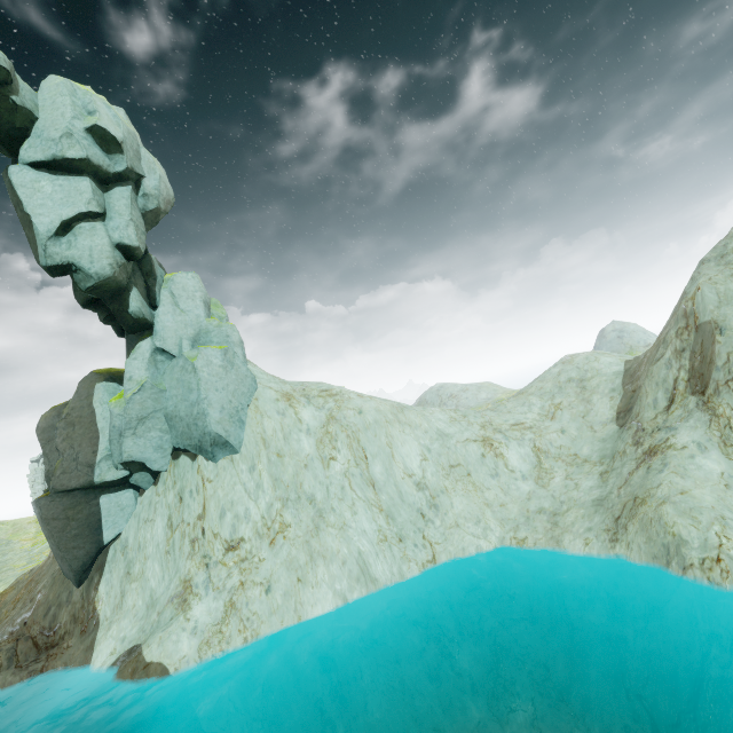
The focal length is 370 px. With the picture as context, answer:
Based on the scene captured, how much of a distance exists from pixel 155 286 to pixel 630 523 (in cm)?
2568

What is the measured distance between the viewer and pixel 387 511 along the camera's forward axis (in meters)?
19.1

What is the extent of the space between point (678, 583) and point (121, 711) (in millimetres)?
20783

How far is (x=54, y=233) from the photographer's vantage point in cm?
1661

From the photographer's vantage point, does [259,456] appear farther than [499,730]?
Yes

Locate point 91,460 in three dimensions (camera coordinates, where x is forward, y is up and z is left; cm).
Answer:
(1989, -513, 1495)

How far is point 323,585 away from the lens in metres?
16.5

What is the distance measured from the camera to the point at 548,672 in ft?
45.2

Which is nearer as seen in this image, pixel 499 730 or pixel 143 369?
pixel 499 730

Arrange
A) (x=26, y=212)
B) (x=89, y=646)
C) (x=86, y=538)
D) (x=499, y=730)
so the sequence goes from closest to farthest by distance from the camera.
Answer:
(x=499, y=730)
(x=26, y=212)
(x=89, y=646)
(x=86, y=538)

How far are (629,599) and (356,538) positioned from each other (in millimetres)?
10943

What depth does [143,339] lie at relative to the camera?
2061 centimetres

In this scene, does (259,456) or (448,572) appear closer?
(448,572)

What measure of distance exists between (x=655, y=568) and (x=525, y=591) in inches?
205

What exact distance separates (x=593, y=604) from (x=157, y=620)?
18.9m

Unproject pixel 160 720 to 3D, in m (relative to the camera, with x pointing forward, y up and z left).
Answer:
(13.73, -13.28, 7.70)

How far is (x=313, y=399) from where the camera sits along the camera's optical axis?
23406mm

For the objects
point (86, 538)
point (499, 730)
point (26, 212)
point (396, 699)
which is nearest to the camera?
point (499, 730)

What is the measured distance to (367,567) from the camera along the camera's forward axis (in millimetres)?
17078

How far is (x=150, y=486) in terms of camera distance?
2112 centimetres

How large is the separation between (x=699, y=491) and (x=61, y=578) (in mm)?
30741

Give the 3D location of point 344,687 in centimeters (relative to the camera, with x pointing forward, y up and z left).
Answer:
(1440, -1262, 88)

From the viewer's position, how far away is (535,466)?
2002 cm
